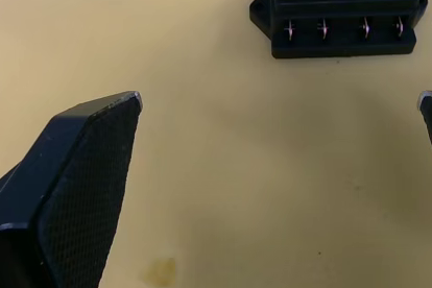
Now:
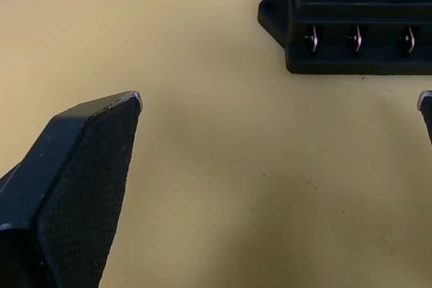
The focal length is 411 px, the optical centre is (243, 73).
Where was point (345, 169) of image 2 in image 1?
[329, 132]
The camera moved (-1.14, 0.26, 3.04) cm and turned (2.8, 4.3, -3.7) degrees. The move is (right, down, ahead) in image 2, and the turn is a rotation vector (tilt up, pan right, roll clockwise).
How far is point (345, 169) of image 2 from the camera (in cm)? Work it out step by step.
Same point in image 1: (329, 132)
Lens distortion: small
Corrected for the turn = (329, 132) rotated by (-2.8, -4.3, 3.7) degrees = (293, 156)
Disparity in x = 293 - 345 = -52 px
Pixels from centre = 293 - 243 = 50 px
Depth = (focal length · move right - pixels from centre · move ahead) / disparity = (411 · (-1.14) - 50 · 3.04) / (-52) = (-468.54 - 152) / (-52) = -620.54 / (-52) = 11.9 cm
